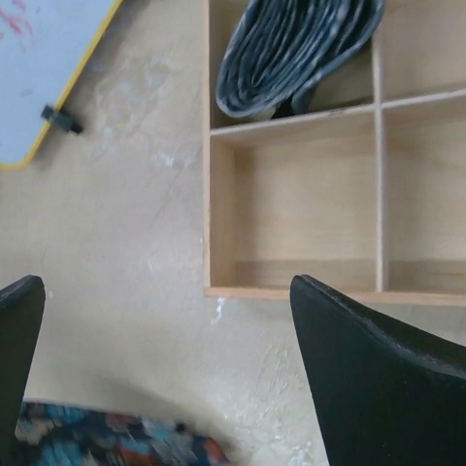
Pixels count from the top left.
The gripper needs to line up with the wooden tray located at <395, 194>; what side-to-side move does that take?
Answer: It's 0.149 m to the right.
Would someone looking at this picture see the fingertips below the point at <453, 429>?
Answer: No.
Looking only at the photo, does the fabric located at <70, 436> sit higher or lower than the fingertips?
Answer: In the photo, the fabric located at <70, 436> appears lower than the fingertips.
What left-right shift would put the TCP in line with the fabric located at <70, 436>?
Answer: My estimate is 0.078 m to the left.
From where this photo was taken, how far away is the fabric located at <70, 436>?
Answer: I'd estimate 0.331 m.
